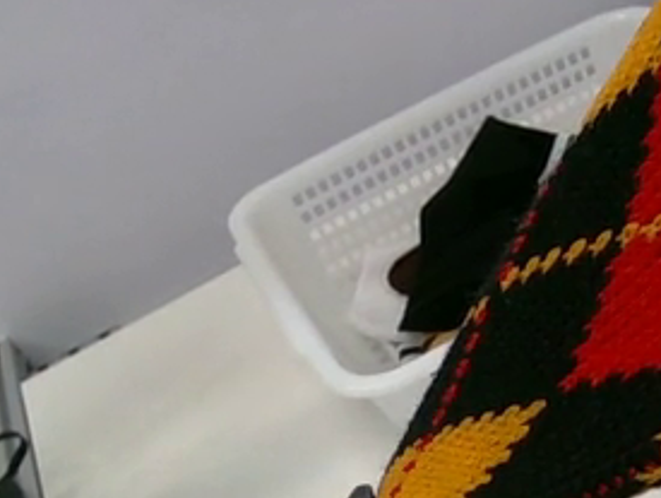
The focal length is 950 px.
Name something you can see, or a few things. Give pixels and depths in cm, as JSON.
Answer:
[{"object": "white basket", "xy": [368, 188], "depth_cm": 69.6}]

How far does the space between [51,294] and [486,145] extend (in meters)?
0.413

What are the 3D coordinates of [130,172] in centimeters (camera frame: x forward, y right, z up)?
(83.9, -16.9, 6.3)

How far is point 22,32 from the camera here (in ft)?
2.520

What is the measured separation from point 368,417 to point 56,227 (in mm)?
368

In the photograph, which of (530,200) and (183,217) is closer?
(530,200)

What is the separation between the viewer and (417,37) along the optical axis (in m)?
0.880

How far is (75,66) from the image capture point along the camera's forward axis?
790 millimetres

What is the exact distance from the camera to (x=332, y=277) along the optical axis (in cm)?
70.3

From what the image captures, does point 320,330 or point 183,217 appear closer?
point 320,330

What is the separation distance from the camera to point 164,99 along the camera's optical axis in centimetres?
82.5

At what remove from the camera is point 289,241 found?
68.3cm

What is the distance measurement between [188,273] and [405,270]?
284 millimetres

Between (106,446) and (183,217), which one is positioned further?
(183,217)

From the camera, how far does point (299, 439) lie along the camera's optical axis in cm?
61.3

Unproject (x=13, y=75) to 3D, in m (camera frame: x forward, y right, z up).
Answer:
(0.777, -0.245, 0.132)

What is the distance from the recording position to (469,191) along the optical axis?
676mm

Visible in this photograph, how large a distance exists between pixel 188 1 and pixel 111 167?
151 millimetres
